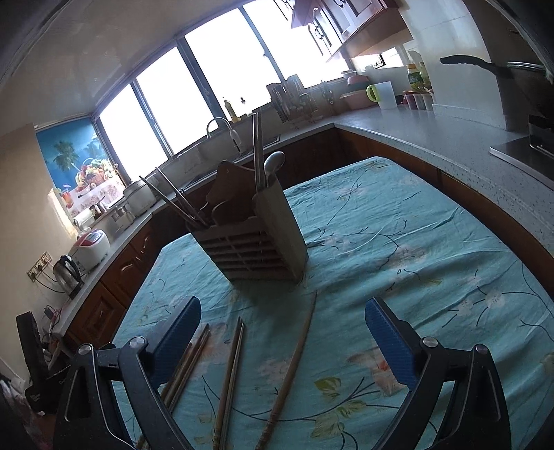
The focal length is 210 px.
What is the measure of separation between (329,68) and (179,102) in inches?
56.22

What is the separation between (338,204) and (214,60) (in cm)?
197.4

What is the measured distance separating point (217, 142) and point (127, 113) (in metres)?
1.24

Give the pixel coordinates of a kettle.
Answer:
(70, 273)

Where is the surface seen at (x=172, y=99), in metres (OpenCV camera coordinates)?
(-1.067, -1.348, 1.564)

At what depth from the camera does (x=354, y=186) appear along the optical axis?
17.86 inches

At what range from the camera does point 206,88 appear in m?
1.52

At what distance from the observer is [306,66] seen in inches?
56.28

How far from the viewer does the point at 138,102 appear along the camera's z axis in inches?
59.47

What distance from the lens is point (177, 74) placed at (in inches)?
56.10

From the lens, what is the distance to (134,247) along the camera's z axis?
3.808 feet

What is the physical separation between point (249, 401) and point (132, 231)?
142.4 cm

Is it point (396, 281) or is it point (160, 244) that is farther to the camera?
point (160, 244)

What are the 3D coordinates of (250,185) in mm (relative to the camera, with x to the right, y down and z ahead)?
(-43, -74, 295)

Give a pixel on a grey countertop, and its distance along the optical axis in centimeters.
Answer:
[432,135], 39.0 centimeters

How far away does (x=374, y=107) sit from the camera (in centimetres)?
112.5

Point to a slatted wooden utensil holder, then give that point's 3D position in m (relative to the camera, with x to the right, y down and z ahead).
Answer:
(258,241), at (-0.029, 0.005, 0.274)

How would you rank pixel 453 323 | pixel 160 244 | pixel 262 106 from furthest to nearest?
pixel 262 106
pixel 160 244
pixel 453 323

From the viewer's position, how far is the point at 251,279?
13.66 inches

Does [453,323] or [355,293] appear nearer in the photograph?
[453,323]

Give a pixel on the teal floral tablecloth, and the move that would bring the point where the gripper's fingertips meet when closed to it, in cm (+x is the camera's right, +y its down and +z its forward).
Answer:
(398,241), offset (16.4, -3.1, 13.9)
